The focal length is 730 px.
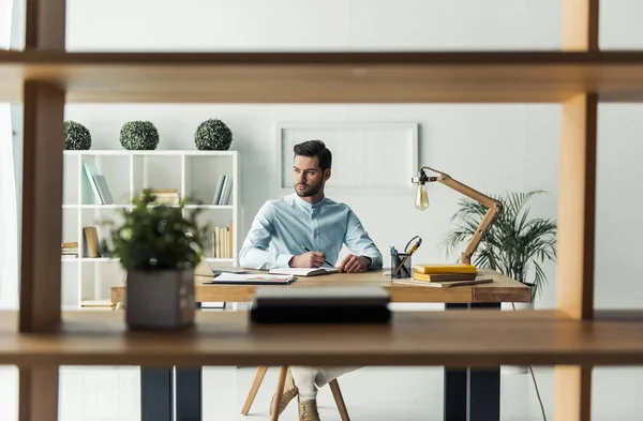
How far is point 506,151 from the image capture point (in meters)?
5.81

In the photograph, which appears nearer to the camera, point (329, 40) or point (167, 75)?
point (167, 75)

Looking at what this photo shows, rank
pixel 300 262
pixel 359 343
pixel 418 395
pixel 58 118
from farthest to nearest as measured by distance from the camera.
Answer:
pixel 418 395, pixel 300 262, pixel 58 118, pixel 359 343

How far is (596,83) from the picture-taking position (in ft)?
3.94

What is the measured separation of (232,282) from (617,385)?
9.30ft

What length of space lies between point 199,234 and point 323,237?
3188mm

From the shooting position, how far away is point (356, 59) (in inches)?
41.5

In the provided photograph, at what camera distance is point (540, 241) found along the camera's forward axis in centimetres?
573

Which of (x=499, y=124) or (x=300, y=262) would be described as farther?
(x=499, y=124)

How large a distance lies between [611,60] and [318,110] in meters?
4.80

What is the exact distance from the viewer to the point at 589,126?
1282mm

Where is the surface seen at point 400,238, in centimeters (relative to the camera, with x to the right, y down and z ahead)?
(63, 22, 584)

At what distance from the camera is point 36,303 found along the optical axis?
1.20m

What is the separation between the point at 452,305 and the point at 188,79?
9.15 feet

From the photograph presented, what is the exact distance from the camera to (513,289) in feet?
9.54

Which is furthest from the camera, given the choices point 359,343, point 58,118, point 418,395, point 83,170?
point 83,170

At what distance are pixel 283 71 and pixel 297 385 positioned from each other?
93.7 inches

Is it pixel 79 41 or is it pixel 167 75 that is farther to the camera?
pixel 79 41

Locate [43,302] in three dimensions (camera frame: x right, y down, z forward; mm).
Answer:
(-471, 156, 1236)

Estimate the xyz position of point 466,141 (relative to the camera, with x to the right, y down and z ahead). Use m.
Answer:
(1.15, -0.54, 5.79)

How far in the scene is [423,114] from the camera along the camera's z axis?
19.0 ft

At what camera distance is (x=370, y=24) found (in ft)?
19.0

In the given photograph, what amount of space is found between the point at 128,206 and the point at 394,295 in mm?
3222
